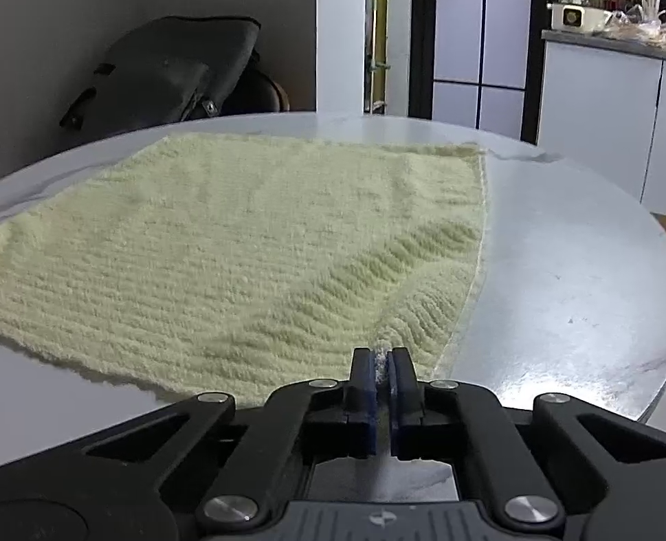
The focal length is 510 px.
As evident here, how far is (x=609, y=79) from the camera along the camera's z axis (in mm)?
1702

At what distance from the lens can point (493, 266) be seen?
10.46 inches

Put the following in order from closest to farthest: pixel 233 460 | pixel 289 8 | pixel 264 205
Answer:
1. pixel 233 460
2. pixel 264 205
3. pixel 289 8

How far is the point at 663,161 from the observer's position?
1736 millimetres

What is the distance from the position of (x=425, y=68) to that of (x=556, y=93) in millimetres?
913

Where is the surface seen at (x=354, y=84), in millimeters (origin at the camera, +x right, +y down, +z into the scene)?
(47, -442, 1158)

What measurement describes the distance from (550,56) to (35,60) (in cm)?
180.1

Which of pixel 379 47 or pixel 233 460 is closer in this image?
pixel 233 460

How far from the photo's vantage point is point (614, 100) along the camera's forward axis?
1.73 meters

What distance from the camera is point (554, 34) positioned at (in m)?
1.72

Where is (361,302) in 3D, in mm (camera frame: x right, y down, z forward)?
(13, 15, 232)

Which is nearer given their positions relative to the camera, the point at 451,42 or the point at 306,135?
the point at 306,135

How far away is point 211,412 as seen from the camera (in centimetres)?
8.8

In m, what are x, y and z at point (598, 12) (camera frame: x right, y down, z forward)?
(1.056, -1.039, 1.667)

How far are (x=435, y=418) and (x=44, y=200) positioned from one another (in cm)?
38.8

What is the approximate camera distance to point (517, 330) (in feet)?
0.70

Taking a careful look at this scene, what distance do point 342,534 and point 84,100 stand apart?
41.22 inches

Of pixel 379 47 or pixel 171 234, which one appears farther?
pixel 379 47

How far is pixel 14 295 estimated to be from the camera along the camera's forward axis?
0.24 metres

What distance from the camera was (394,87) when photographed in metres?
2.65

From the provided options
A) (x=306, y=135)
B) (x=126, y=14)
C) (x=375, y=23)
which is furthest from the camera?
(x=375, y=23)

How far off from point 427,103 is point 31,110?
2.20m
